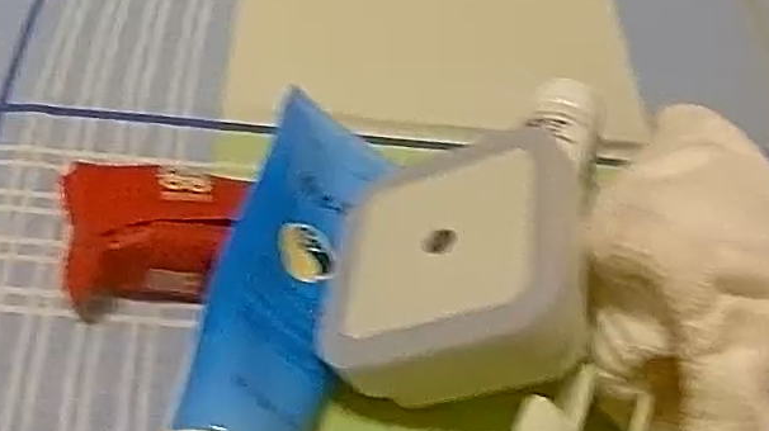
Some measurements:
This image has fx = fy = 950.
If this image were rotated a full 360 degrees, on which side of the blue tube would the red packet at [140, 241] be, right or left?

left

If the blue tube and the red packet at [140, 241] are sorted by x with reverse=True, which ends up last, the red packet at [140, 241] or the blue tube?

the red packet

